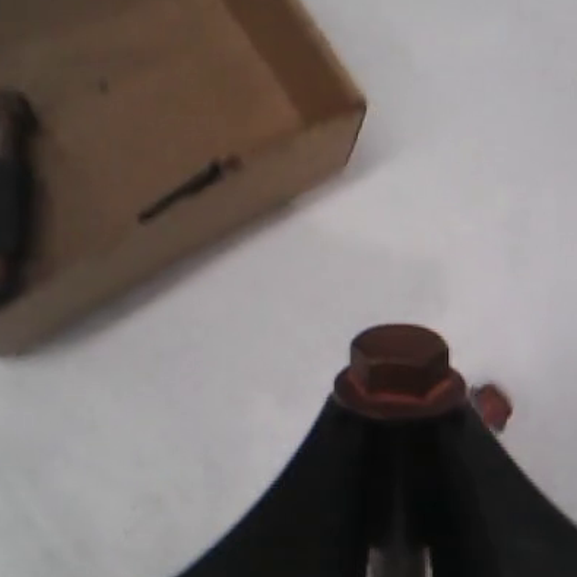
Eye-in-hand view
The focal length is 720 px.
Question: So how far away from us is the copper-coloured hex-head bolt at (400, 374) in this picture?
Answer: 10.4 centimeters

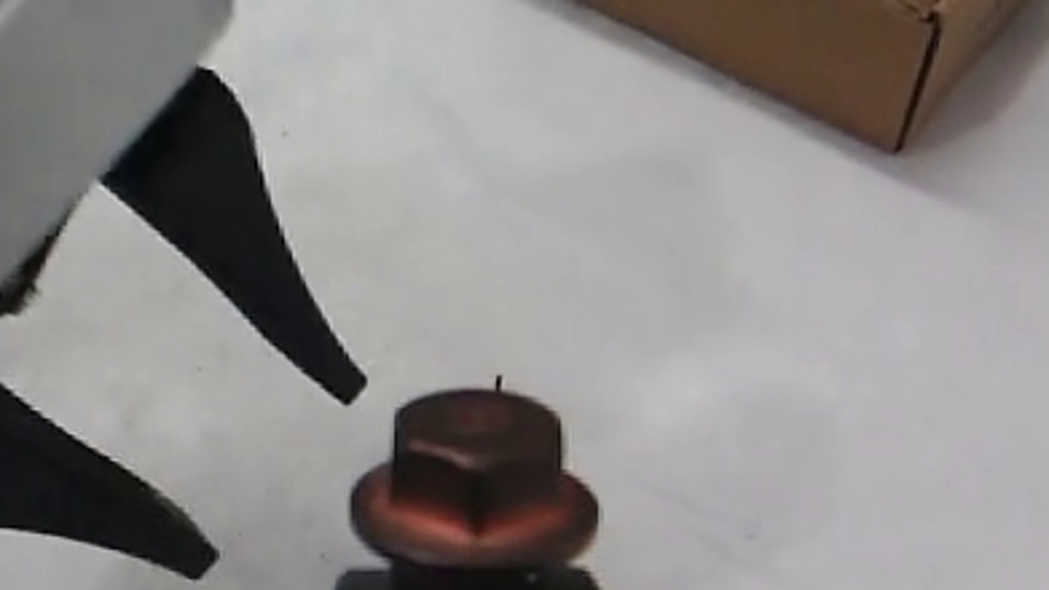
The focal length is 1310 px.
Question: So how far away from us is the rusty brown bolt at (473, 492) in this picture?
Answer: 9.8 centimeters

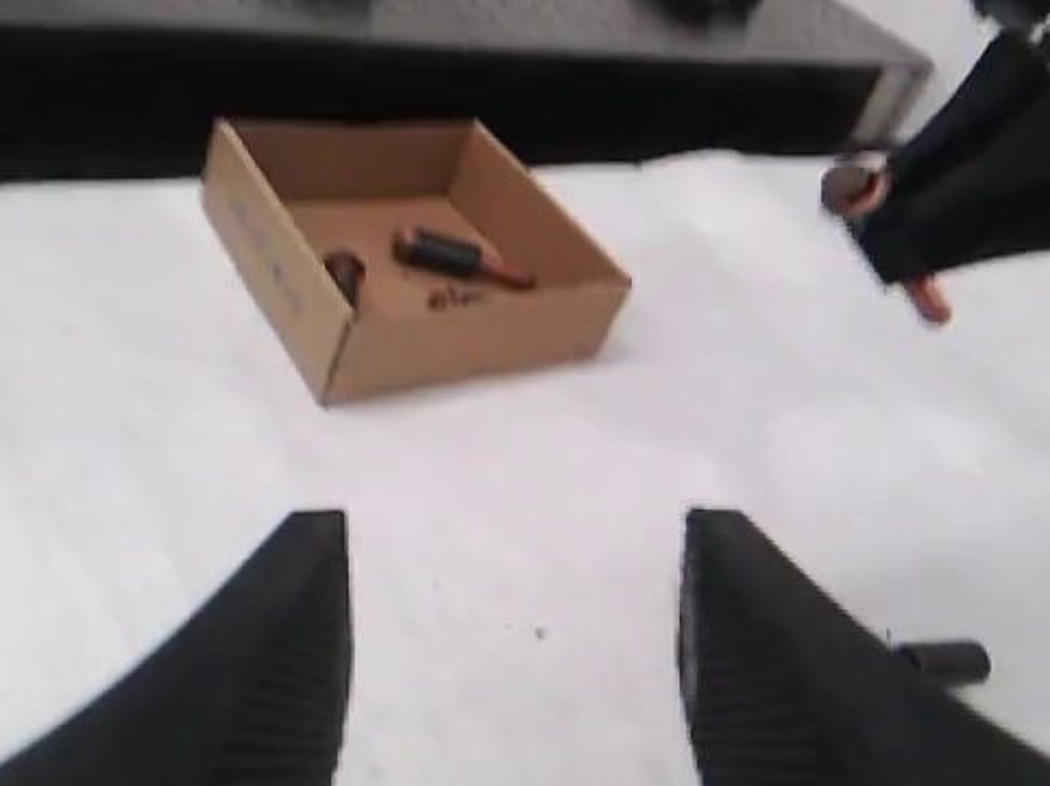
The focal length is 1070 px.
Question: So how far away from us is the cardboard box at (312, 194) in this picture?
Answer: 55.0 centimeters

